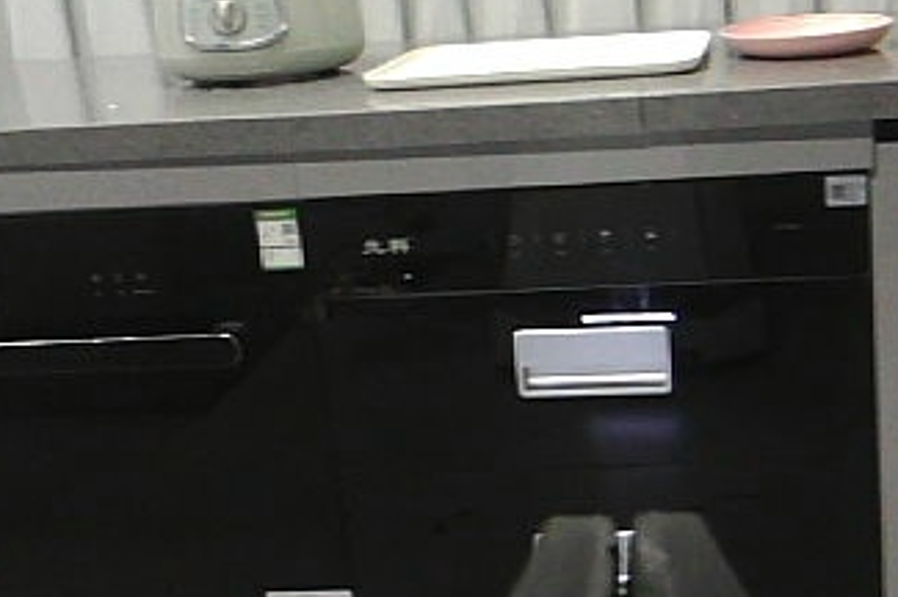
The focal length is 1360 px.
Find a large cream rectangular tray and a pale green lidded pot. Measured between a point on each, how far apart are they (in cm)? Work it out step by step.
Large cream rectangular tray: at (540, 59), depth ~ 167.0 cm
Pale green lidded pot: at (250, 15), depth ~ 162.3 cm
Gap across the image ~ 34.3 cm
Depth gap = 167.0 - 162.3 = 4.7 cm
Straight-line distance = sqrt(gap across the image**2 + depth gap**2) = sqrt(34.3**2 + 4.7**2) = 34.6 cm
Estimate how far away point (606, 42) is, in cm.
175.5
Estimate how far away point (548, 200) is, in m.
1.363
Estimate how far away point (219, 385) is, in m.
1.467
